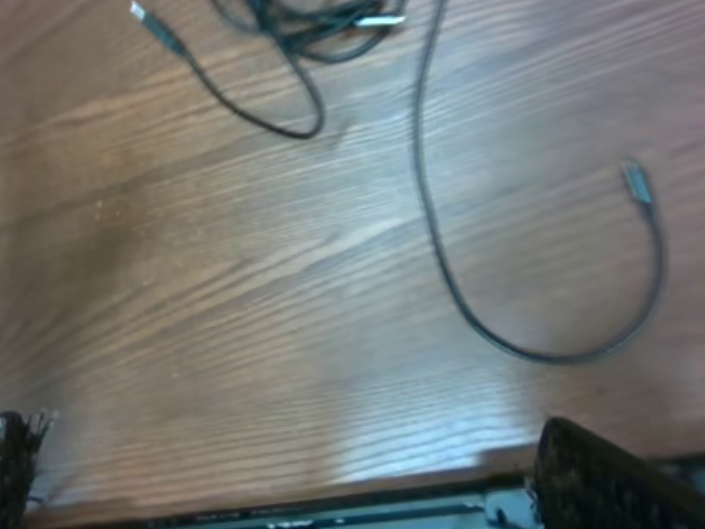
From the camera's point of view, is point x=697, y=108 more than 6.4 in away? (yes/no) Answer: Yes.
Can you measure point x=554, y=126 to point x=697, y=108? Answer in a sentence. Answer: The distance of point x=554, y=126 from point x=697, y=108 is about 3.3 in.
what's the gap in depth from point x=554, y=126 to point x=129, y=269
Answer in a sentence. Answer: The difference in camera distance, point x=129, y=269 minus point x=554, y=126, is 2.4 in.
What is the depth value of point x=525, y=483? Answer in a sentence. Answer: The range from the camera to point x=525, y=483 is 14.3 in.
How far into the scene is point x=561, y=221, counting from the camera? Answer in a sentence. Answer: Judging by eye, point x=561, y=221 is 14.2 in from the camera.
